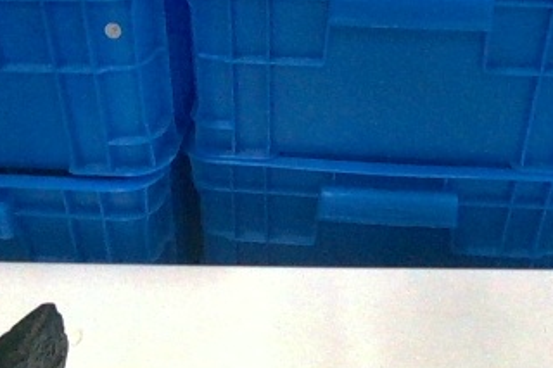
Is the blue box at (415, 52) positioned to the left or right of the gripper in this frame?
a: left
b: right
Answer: b
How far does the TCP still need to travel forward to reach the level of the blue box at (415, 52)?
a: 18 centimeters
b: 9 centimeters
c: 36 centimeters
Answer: c
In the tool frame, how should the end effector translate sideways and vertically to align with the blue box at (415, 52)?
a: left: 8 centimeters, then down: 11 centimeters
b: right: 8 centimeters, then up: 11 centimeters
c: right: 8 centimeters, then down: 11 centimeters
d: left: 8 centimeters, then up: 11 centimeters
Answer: c
